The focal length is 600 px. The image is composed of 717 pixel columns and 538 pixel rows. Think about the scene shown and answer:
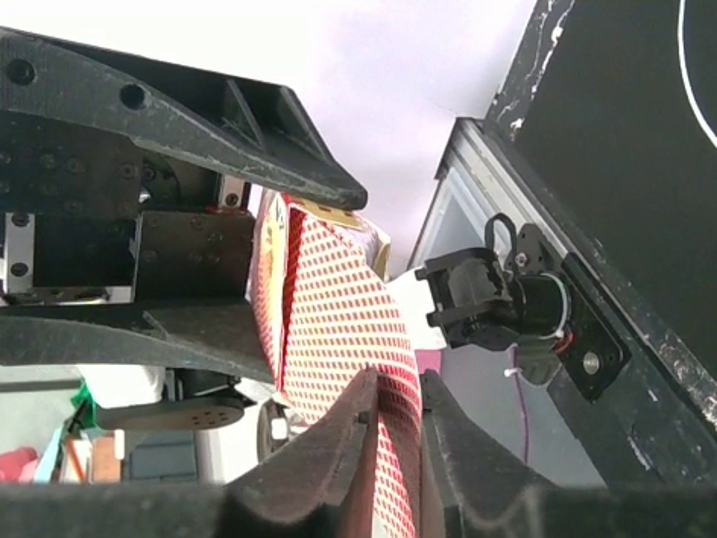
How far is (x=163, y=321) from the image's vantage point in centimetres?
23.5

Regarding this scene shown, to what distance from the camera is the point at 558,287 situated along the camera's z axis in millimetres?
567

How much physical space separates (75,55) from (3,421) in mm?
3068

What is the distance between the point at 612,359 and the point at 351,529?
0.497 m

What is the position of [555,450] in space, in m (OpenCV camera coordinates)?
(0.202, 0.186, 0.588)

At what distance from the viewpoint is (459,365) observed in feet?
2.555

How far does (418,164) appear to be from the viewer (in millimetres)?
822

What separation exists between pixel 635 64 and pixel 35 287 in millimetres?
486

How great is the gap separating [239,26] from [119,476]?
211.5cm

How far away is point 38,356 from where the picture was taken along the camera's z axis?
0.227 meters

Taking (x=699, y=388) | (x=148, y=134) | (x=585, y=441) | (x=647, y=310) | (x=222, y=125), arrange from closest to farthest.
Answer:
(x=148, y=134)
(x=222, y=125)
(x=699, y=388)
(x=647, y=310)
(x=585, y=441)

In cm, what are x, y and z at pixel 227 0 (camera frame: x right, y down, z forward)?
(-13.2, -27.1, 62.7)

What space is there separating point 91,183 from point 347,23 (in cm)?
51.2

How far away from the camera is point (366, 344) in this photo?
0.146 meters

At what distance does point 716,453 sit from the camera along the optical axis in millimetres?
415

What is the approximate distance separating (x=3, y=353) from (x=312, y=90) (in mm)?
550

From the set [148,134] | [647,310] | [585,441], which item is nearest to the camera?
[148,134]

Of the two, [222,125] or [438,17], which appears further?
[438,17]

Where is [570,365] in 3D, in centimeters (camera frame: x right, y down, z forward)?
(20.9, 9.5, 56.8)

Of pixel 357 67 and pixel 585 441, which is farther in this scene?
pixel 357 67

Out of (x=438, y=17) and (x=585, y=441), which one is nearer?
(x=585, y=441)

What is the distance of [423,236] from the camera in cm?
89.7

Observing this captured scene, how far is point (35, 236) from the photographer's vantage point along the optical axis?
0.225m
